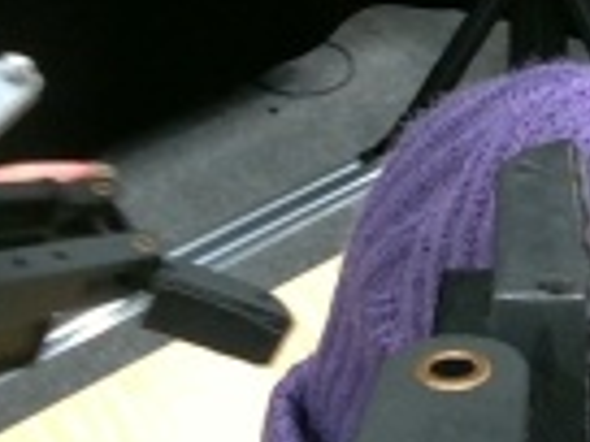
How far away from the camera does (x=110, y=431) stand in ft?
1.886

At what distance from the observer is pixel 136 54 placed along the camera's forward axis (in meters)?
1.590

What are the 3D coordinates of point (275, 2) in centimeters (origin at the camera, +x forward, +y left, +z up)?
(167.5, 2.9, 38.0)

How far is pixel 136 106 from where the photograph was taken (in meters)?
1.650

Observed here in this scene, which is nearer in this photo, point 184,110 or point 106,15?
point 106,15

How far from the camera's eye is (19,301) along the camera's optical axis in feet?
0.865

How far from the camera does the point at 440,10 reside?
1.865m

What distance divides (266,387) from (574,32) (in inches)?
45.35

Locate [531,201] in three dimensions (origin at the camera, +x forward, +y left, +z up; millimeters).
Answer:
(91, -23, 2)

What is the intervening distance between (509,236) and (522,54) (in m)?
1.617

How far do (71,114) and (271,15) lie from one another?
0.365 meters

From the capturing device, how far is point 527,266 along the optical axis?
0.080m

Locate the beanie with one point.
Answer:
(483, 171)

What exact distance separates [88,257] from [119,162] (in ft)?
4.901

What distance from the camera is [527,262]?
80 mm

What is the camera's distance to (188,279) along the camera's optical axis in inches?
11.26
